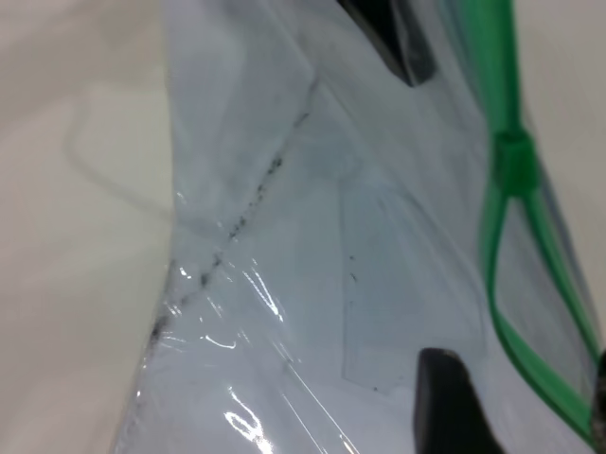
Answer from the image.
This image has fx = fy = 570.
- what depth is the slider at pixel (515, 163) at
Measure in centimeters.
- 31.0 cm.
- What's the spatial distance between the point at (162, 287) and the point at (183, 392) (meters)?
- 0.060 m.
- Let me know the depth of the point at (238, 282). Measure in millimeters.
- 321 mm.
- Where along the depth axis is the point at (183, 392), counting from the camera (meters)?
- 0.306 m.
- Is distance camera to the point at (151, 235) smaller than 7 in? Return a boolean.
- False
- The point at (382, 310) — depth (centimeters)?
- 30.2 cm.
